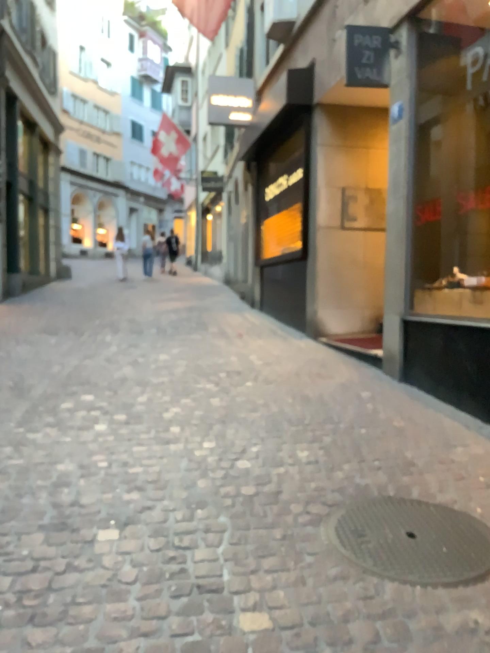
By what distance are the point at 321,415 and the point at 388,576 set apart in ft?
6.09

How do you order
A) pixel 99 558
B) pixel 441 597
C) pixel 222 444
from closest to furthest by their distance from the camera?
pixel 441 597 < pixel 99 558 < pixel 222 444

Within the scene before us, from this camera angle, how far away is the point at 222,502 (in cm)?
257

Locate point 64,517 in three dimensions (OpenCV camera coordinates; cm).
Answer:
(-78, 86, 241)

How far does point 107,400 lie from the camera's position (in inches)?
164

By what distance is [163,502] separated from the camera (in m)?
2.56

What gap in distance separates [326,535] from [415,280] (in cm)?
302

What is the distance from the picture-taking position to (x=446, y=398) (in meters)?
4.10

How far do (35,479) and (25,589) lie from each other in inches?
37.2

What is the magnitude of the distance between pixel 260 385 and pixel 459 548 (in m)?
2.55

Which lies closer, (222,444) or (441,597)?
(441,597)

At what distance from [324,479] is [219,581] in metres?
1.00

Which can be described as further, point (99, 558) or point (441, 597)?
point (99, 558)

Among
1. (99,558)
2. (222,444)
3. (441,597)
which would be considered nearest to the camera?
(441,597)

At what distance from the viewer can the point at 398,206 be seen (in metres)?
4.79

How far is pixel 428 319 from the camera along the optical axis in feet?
14.0

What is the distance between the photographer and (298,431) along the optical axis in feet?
11.6

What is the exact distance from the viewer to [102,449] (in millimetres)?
3199

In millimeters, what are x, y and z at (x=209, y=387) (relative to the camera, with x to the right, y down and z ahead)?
(-285, 562, 4547)

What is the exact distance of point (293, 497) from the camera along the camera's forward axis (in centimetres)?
263

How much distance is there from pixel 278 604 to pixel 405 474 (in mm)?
1287

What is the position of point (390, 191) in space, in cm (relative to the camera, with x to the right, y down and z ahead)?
(129, -113, 488)
